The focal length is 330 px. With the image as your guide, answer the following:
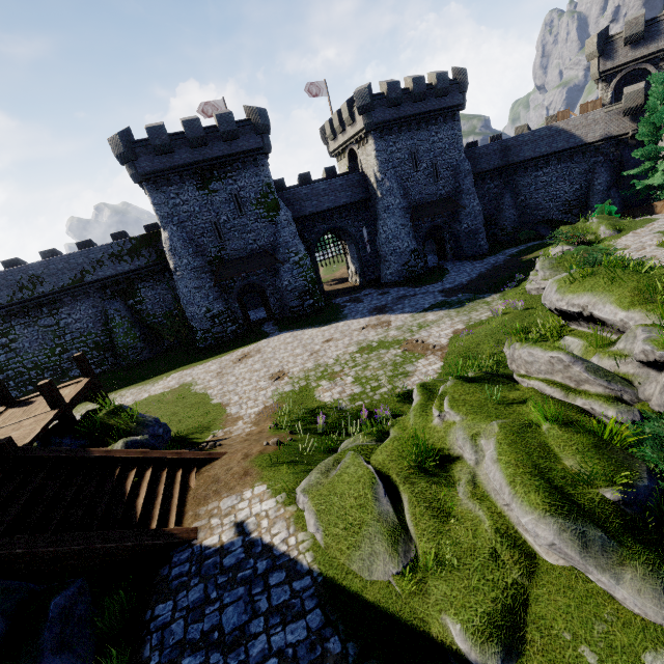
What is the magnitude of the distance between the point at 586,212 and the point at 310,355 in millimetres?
33211

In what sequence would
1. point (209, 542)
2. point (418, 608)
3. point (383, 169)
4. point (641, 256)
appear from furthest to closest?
point (383, 169)
point (641, 256)
point (209, 542)
point (418, 608)

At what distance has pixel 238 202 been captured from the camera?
27.9 metres

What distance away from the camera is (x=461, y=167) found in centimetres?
3362

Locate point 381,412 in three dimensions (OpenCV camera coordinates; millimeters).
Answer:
(1874, 3058, 12625)

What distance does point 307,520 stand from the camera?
6801 millimetres

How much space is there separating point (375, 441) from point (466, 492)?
3103mm

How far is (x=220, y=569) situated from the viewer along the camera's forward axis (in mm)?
6434

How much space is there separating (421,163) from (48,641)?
37.0m

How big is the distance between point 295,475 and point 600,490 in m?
6.17

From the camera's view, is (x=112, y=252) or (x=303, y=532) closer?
(x=303, y=532)

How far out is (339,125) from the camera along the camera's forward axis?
33188 millimetres

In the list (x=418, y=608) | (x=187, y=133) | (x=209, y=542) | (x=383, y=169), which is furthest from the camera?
(x=383, y=169)

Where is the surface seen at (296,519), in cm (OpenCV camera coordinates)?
(-76, 399, 707)

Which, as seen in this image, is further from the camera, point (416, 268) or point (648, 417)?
point (416, 268)

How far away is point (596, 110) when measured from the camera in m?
30.3

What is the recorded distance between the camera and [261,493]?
26.5 feet

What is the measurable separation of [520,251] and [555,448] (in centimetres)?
3110

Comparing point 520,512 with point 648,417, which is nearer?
point 520,512

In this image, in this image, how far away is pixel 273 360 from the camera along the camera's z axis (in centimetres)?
2117

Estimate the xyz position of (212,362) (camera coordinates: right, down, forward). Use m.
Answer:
(-8.62, 2.20, 23.88)

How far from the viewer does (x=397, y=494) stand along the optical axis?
6.69 metres

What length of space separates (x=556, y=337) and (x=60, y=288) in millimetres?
34466
